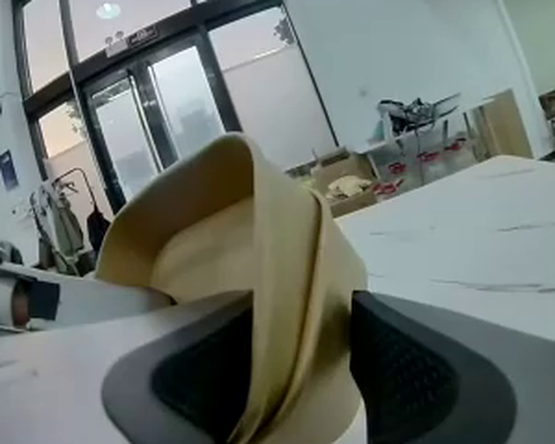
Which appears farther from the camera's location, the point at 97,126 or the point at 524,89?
the point at 97,126

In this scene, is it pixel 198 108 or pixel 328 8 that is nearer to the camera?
pixel 328 8

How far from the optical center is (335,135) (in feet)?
8.29

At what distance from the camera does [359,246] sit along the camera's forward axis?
1.517 feet

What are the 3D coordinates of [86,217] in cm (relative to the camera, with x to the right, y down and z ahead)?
(-226.8, 2.5, 307.5)

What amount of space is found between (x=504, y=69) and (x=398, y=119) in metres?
1.72

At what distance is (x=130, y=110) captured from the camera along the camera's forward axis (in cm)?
277.4

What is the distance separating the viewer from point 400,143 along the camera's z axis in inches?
76.06

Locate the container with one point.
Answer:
[217, 250]

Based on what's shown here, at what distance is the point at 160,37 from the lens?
2477 mm

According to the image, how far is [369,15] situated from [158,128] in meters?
2.48

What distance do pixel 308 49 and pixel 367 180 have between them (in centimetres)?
139.3

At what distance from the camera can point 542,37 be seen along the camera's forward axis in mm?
1980

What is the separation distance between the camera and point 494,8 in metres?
1.89

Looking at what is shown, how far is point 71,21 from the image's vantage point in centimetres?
254.2

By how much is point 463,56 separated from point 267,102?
2.10 metres

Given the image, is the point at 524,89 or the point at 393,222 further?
the point at 524,89

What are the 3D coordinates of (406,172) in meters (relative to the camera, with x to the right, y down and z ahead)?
(0.991, -0.356, 1.994)
